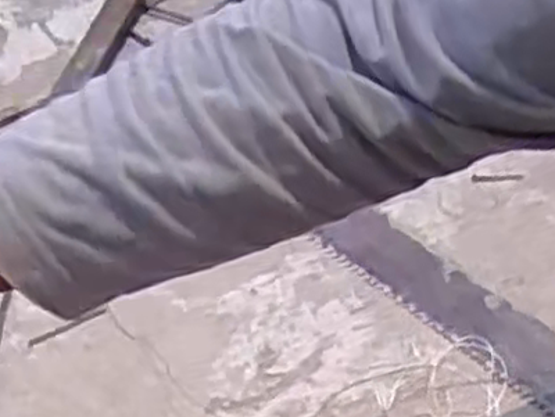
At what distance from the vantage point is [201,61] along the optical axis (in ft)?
1.21

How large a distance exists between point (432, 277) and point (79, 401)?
1.118 feet

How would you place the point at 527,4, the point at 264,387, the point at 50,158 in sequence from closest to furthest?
the point at 527,4 < the point at 50,158 < the point at 264,387

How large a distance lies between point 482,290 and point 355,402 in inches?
6.54

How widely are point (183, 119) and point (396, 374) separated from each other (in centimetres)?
55.9

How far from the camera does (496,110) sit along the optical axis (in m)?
0.34

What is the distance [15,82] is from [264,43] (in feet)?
2.65

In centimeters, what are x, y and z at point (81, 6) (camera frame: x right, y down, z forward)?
(-24.3, -25.2, 119.3)

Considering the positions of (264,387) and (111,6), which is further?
(111,6)

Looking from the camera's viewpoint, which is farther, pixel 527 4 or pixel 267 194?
pixel 267 194

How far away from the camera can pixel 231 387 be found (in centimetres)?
88.3

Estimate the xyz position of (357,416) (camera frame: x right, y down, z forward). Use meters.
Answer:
(0.071, 0.181, 0.852)

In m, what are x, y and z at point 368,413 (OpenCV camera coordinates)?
(0.080, 0.179, 0.853)

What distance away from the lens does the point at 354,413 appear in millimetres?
855

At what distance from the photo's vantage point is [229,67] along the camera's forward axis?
36.4cm

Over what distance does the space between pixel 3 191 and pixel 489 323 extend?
62.5 cm

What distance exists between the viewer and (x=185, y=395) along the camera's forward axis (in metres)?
0.87

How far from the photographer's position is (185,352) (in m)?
0.89

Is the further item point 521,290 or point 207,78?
point 521,290

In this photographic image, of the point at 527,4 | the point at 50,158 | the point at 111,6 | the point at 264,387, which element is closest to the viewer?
the point at 527,4

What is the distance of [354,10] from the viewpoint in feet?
1.20

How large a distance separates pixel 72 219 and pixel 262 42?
0.10 m

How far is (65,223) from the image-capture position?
1.223 ft
